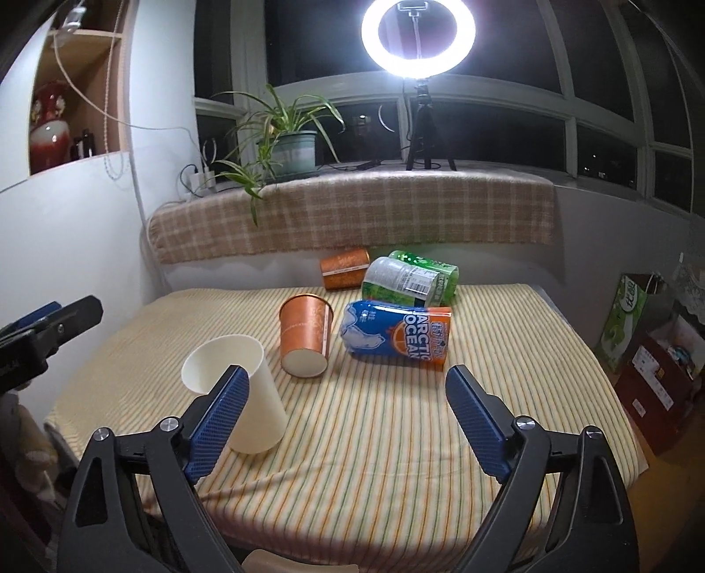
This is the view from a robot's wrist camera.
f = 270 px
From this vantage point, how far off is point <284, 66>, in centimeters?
About 91.8 centimeters.
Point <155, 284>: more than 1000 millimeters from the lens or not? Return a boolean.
False
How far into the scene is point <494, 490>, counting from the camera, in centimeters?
About 15.1 centimeters.
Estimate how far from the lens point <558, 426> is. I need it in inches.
About 7.2 inches.
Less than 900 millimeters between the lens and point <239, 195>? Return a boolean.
True
